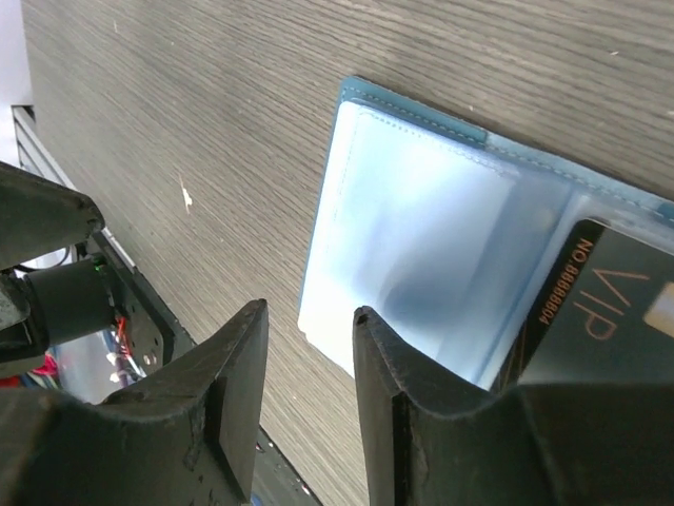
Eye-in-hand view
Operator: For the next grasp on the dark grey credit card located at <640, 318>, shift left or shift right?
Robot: right
